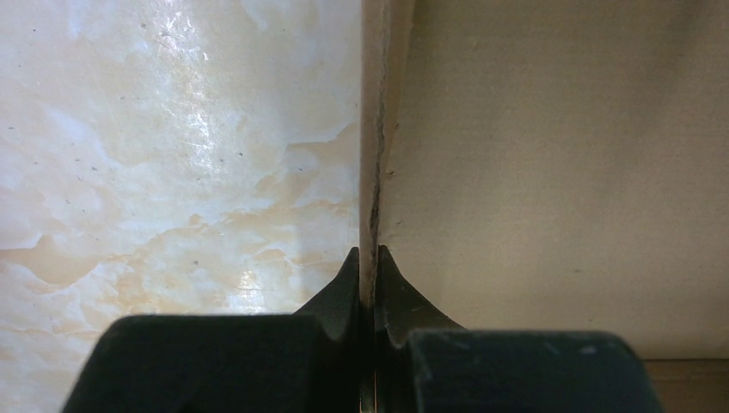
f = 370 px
### Work out how far the spot at x=74, y=187 is from the camera's viewpoint. (Unit: millimetres) No need to be exact. Leave out the unit.
150

### Depth estimate for the spot at x=457, y=364, please. (Unit: millimetres) No need to be exact. Leave out the unit.
31

### Estimate the distance that separates the spot at x=457, y=364 and the spot at x=61, y=71. (Unit: millimetres) No need to be exact. Leave out the unit.
157

### Compare the depth of the spot at x=11, y=193 and the spot at x=61, y=71; which is closer to the camera?
spot at x=61, y=71

### How much is the distance from the spot at x=327, y=41 to the spot at x=11, y=193? (Unit: millimetres) No need to be exact. Leave out the unit.
146

### Distance of the spot at x=411, y=317 from the lens? (Unit: millimetres) No need to be exact. Leave out the unit.
79

### Distance of the spot at x=327, y=41 from the lens? (Unit: millimetres) No need to be exact. Leave out the unit.
120

